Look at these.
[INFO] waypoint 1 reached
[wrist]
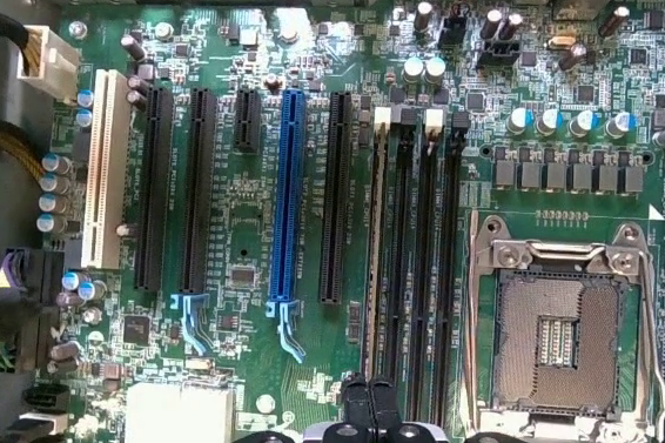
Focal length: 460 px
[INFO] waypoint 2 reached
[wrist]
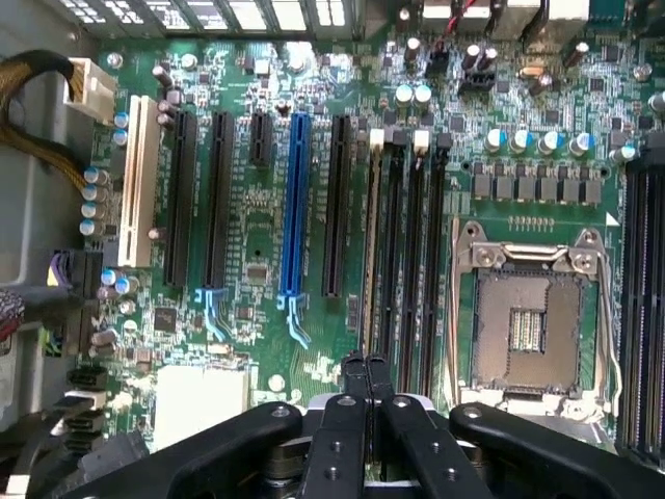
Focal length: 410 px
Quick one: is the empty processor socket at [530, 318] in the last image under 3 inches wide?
yes

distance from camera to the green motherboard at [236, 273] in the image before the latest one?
Around 8 inches.

